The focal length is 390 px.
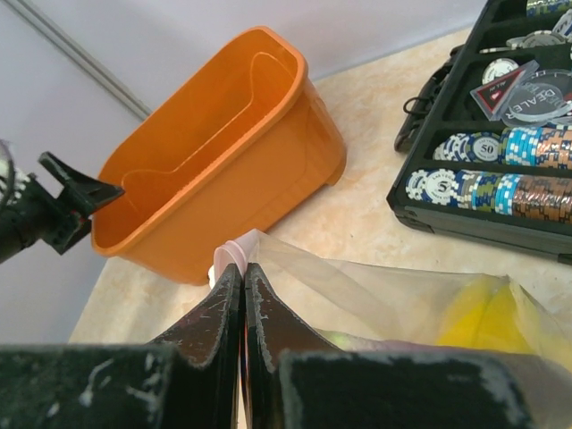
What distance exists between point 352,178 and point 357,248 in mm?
116

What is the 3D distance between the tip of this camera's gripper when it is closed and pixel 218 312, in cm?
5.5

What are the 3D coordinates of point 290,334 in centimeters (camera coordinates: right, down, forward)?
(0.1, 2.5, 8.2)

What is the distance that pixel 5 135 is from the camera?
73.1 centimetres

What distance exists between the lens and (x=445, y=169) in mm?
417

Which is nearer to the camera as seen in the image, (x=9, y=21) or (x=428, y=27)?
(x=428, y=27)

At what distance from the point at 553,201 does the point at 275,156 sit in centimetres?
28.2

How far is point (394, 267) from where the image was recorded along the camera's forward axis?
44.5cm

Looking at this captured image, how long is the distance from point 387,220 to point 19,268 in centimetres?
71.4

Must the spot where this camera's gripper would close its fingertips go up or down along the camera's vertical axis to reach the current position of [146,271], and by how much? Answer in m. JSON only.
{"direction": "down", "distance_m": 0.086}

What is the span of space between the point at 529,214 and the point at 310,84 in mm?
273

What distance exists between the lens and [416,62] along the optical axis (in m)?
0.613

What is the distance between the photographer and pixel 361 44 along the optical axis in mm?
689

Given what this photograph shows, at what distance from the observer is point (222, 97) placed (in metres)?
0.678

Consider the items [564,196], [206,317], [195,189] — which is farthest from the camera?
[195,189]

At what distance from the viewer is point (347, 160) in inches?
22.84

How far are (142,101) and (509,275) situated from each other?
896 mm

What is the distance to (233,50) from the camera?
63.3cm

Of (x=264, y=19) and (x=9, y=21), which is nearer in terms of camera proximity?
(x=264, y=19)

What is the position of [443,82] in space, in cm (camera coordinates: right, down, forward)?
(20.9, -17.6, 53.3)

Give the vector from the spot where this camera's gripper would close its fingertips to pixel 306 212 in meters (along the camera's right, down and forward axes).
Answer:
(0.044, -0.025, 0.420)

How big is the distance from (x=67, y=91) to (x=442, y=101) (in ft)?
2.596

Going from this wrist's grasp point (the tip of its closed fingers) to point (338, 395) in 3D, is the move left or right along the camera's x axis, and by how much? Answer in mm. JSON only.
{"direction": "right", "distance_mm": 20}

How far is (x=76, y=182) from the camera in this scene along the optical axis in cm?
49.2

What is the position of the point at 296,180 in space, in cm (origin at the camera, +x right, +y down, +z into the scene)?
(1.3, -4.5, 52.4)

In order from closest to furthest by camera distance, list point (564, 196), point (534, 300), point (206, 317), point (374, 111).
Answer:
point (206, 317) < point (564, 196) < point (534, 300) < point (374, 111)

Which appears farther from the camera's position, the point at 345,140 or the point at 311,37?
the point at 311,37
